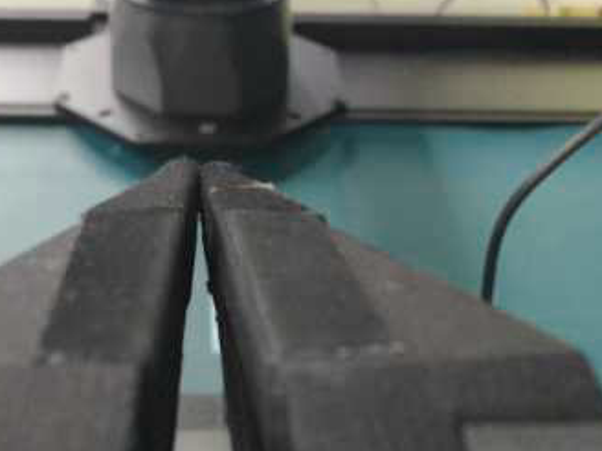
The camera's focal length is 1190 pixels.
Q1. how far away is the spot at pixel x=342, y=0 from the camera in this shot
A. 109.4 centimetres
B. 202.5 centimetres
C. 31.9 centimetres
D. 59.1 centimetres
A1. A. 109.4 centimetres

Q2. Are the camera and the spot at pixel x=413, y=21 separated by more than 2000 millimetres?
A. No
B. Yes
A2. A. No

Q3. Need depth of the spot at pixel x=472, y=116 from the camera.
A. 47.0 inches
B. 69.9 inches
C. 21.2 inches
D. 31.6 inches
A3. D. 31.6 inches

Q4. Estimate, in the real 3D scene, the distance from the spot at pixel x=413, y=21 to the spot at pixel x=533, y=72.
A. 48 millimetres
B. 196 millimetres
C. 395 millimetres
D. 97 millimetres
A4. D. 97 millimetres

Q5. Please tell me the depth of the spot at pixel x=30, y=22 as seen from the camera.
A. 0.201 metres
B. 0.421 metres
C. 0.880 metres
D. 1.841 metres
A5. C. 0.880 metres

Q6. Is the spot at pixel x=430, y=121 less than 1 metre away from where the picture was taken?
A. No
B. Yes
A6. B. Yes

